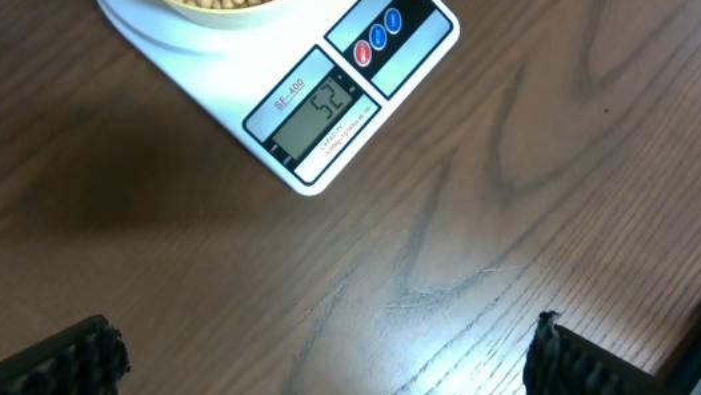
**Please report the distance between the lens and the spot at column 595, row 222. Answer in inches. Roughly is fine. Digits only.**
12

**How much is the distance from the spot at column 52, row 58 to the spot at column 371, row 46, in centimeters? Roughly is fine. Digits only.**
20

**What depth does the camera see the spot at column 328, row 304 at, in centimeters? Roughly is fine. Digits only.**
27

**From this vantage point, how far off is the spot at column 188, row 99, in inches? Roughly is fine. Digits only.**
11

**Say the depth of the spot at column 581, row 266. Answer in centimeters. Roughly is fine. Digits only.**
29

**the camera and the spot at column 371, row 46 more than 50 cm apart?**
no

